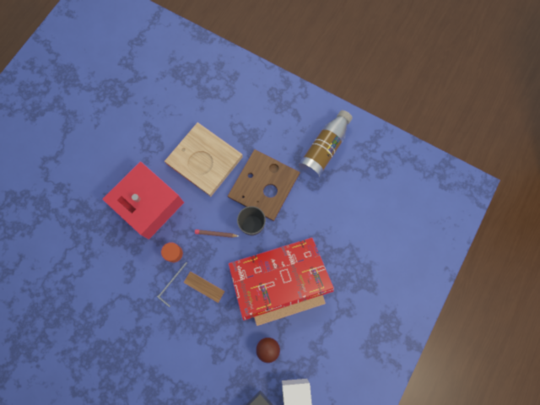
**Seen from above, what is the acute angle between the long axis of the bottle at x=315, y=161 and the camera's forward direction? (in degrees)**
31°

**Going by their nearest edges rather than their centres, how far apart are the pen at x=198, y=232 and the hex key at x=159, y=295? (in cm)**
5.7 centimeters

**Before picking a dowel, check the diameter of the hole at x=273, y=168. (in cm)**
2.0 centimeters

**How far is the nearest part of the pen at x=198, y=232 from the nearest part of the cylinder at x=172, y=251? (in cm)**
3.9 centimeters

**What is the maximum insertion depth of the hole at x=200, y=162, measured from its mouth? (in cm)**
0.7 centimeters

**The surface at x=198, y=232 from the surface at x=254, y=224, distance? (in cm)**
11.1 centimeters

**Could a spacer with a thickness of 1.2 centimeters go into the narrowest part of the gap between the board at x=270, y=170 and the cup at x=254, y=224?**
no

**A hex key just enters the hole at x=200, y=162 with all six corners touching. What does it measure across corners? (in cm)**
5.2 centimeters

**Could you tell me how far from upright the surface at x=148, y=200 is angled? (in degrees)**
90°

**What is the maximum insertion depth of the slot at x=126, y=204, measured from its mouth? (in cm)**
2.2 centimeters

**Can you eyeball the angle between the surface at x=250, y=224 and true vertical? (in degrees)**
90°

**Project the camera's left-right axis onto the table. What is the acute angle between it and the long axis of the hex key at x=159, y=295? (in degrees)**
52°

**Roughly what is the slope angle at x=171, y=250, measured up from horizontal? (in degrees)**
0°

